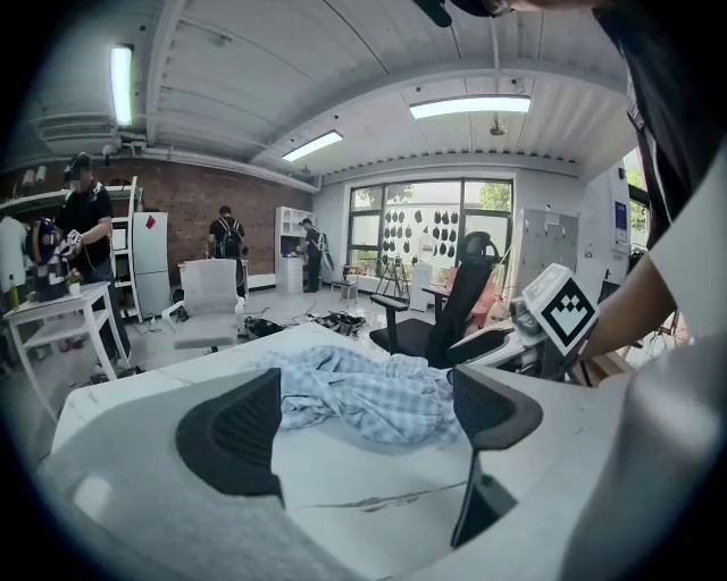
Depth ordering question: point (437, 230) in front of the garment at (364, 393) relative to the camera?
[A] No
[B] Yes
A
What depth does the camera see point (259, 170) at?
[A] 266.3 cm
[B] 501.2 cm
A
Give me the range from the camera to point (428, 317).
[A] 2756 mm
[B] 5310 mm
A
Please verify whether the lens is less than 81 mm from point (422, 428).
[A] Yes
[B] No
B
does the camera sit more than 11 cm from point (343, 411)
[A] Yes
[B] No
A
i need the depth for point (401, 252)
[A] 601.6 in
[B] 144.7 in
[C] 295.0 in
B
